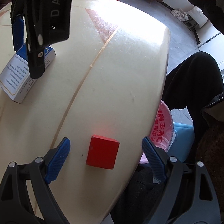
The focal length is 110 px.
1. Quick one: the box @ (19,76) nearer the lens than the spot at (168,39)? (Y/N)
Y
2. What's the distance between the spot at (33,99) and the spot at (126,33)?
7.7 in
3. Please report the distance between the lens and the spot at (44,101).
4.6 in
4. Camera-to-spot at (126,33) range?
6.4 in
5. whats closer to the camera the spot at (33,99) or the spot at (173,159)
the spot at (173,159)
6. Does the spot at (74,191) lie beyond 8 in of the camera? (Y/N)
N
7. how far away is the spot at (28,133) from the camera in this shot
4.2 in
